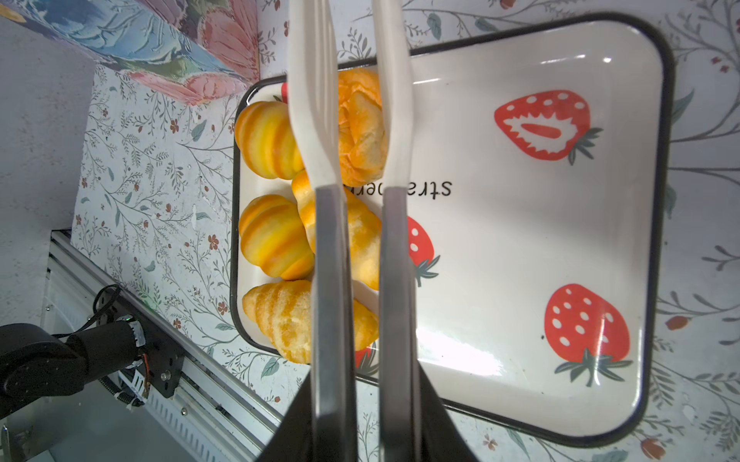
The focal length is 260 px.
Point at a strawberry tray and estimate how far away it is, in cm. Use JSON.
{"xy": [543, 104], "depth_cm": 18.6}
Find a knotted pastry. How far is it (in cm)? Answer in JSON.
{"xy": [276, 305], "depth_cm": 22.6}
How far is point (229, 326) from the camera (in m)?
0.32
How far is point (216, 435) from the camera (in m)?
0.32
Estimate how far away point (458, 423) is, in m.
0.21
